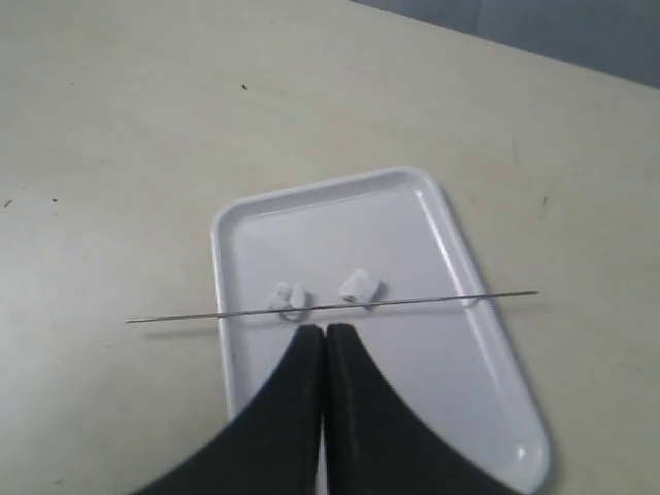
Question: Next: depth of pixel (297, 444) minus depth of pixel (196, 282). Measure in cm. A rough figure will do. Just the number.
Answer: -33

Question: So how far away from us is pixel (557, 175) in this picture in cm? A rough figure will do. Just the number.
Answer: 45

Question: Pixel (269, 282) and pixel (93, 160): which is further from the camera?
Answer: pixel (93, 160)

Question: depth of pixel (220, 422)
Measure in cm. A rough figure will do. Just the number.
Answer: 34

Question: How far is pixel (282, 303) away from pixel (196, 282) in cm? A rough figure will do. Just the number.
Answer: 7

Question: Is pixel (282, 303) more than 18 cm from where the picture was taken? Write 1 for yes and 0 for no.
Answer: 1

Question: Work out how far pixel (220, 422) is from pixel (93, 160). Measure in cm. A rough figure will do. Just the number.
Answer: 28

